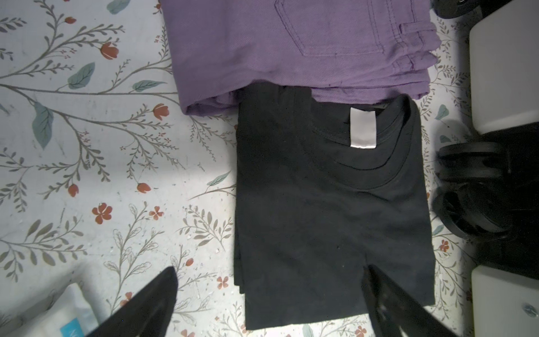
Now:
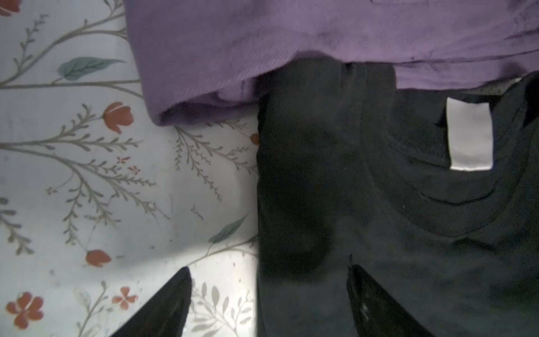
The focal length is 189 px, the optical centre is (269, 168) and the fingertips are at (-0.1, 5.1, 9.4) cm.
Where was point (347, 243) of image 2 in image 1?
[286, 184]
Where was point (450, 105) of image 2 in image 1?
[352, 111]
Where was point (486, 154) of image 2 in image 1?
[373, 139]
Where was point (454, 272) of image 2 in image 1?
[359, 211]
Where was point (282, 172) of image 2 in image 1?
[248, 140]
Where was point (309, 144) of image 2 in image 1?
[264, 126]
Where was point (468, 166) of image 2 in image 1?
[362, 145]
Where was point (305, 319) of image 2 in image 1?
[262, 227]
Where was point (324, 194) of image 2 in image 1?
[272, 155]
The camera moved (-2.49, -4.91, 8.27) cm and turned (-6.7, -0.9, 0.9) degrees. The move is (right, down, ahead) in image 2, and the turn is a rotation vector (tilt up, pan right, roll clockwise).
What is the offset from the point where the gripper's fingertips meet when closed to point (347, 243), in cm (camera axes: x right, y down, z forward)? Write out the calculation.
Same point in image 1: (286, 184)
Lens distortion: small
Without the rotation = (286, 184) rotated by (6.7, 0.9, -0.9) degrees = (289, 162)
Parallax in y = 162 - 243 = -81 px
Pixels from centre = 162 - 168 = -6 px
Depth = (focal length * move down - pixels from centre * move ahead) / parallax = (189 * (-4.91) - (-6) * 8.27) / (-81) = (-927.99 - (-49.62)) / (-81) = -878.37 / (-81) = 10.8 cm
Right of the camera: about 4.4 cm
Down from the camera: about 4.0 cm
Offset = (right, down, depth) - fingertips = (4.4, 4.0, 10.8) - (-0.1, 5.1, 9.4) = (4.5, -1.1, 1.4) cm
Between the fingers? no
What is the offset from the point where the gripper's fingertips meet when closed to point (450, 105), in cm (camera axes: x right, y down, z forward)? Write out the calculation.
Same point in image 1: (352, 111)
Lens distortion: small
Without the rotation = (352, 111) rotated by (6.7, 0.9, -0.9) degrees = (358, 84)
Parallax in x = 358 - 450 = -92 px
Pixels from centre = 358 - 269 = 89 px
Depth = (focal length * move right - pixels from centre * move ahead) / parallax = (189 * (-2.49) - 89 * 8.27) / (-92) = (-470.61 - 736.03) / (-92) = -1206.64 / (-92) = 13.1 cm
Right of the camera: about 12.6 cm
Down from the camera: about -4.2 cm
Offset = (right, down, depth) - fingertips = (12.6, -4.2, 13.1) - (-0.1, 5.1, 9.4) = (12.7, -9.3, 3.7) cm
Between the fingers? no
